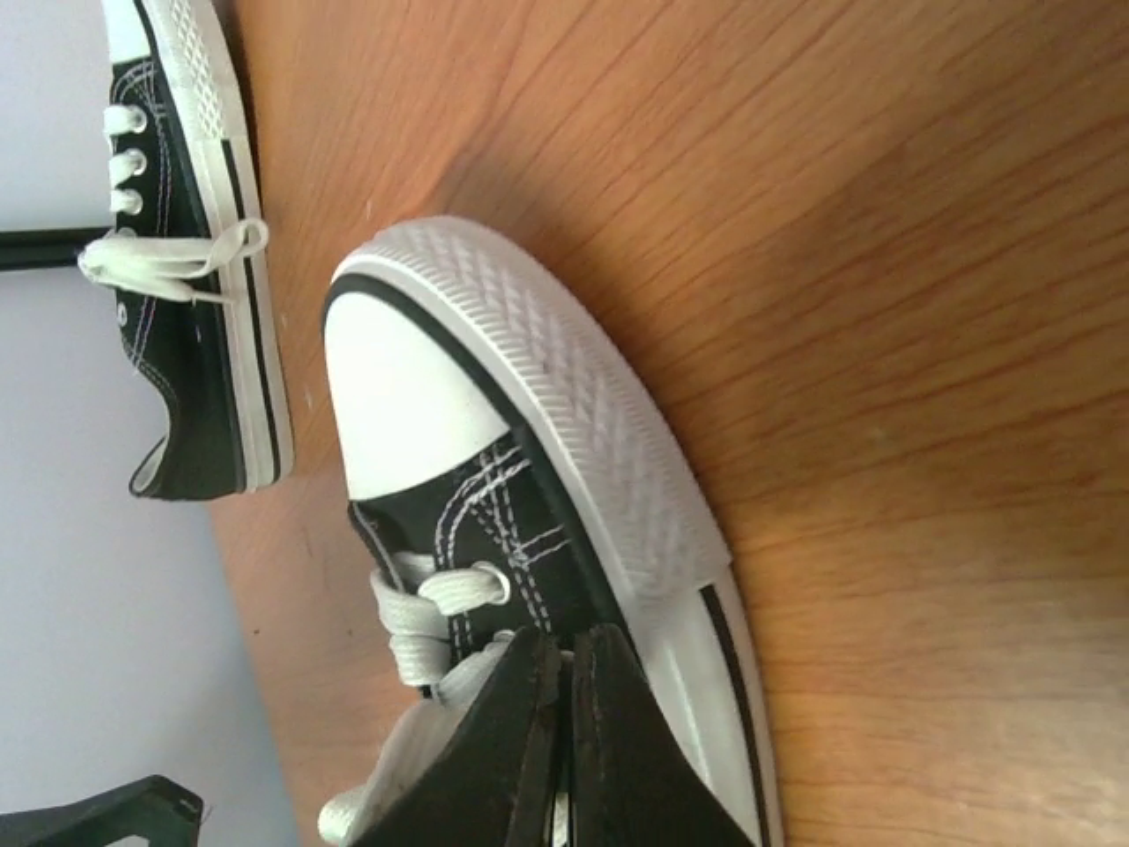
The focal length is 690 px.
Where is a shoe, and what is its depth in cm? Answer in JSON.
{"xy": [182, 260], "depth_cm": 27.8}
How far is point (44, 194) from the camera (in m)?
0.654
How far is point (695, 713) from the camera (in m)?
0.114
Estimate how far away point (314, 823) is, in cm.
55.0
